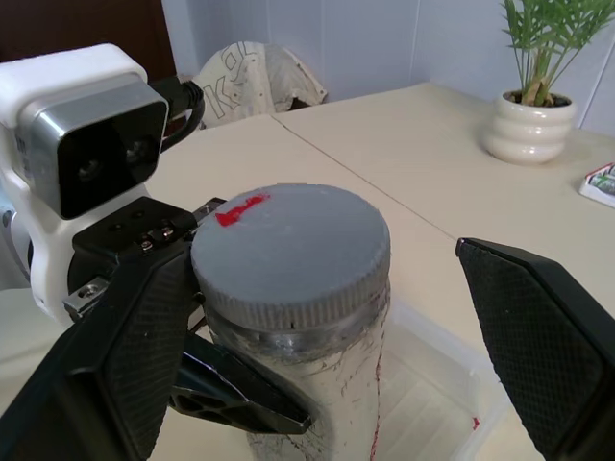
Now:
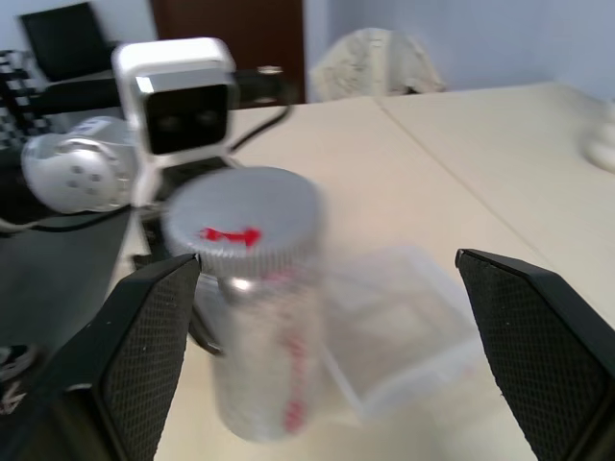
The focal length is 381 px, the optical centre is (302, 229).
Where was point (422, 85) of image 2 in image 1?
[307, 95]
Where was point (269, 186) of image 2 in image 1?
moved
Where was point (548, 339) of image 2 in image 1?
on the gripper
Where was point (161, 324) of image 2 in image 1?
on the gripper
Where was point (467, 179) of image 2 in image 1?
[390, 191]
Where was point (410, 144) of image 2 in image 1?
[321, 161]
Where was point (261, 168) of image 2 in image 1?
moved
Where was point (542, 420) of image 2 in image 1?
on the gripper
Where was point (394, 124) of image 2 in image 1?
[297, 141]
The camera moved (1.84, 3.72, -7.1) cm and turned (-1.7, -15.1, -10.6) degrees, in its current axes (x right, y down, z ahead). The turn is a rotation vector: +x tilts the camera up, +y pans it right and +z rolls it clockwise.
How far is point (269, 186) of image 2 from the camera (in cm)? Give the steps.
Same point in image 1: it moved, so can't triangulate
Depth by eye ≈ 13.4 cm
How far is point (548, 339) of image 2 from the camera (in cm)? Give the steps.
Same point in image 1: it moves with the camera, so can't triangulate
Depth by eye ≈ 6.7 cm
